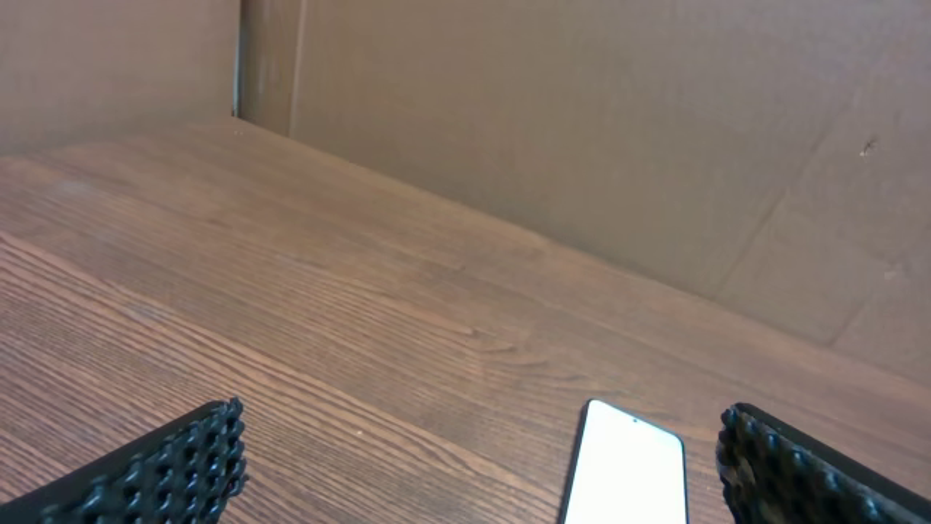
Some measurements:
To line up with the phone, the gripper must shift right.
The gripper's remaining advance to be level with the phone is 147 mm.
